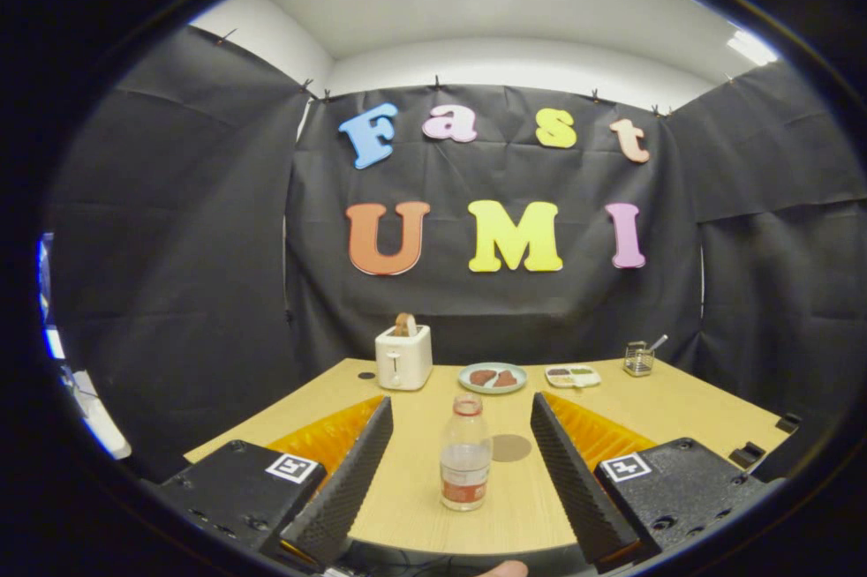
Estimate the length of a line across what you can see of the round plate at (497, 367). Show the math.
True size ~ 19.6 cm
Opposite edges: (458, 378), (527, 378)
Size in pixels = 527 - 458 = 69 px
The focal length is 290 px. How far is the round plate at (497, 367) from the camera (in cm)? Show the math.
Depth = focal length * true size / size in pixels = 290 * 19.6 / 69 = 82.4 cm
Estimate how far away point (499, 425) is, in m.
0.531
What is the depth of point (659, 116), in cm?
100.1
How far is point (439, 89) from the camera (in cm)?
102.6
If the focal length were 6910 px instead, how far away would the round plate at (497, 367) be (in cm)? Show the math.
Depth = focal length * true size / size in pixels = 6910 * 19.6 / 69 = 1962.8 cm
